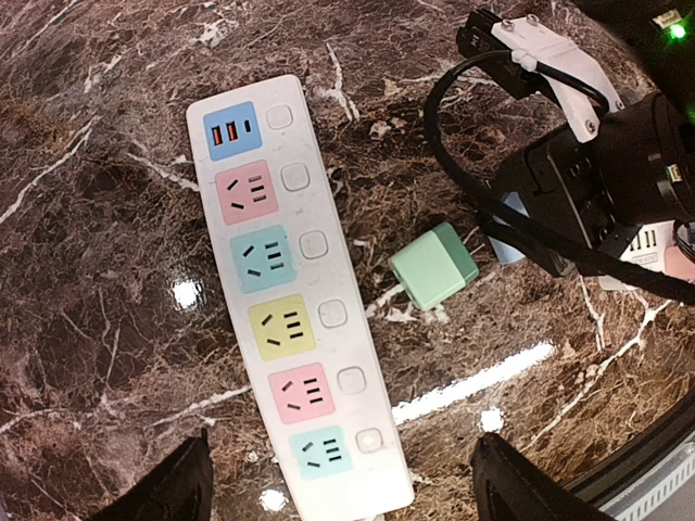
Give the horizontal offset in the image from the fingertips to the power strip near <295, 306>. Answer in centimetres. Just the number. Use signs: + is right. -2.8
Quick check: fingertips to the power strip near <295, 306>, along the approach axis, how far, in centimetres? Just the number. 12.4
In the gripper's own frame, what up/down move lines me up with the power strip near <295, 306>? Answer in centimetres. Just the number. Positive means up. -2.4
